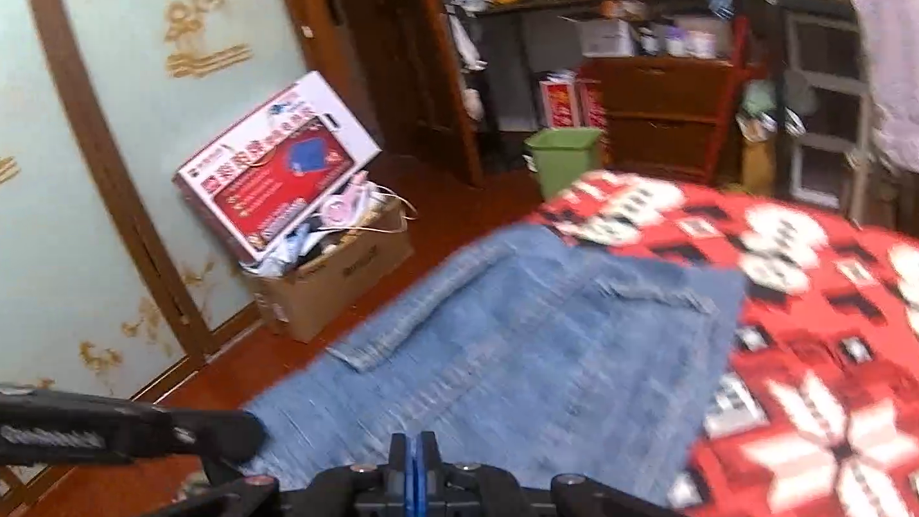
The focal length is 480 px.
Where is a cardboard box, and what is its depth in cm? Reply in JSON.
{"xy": [300, 302], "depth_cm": 122.6}
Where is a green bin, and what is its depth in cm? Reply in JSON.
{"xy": [561, 153], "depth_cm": 143.6}
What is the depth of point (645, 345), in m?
0.177
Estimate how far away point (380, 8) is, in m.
2.023
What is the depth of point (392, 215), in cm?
139.9
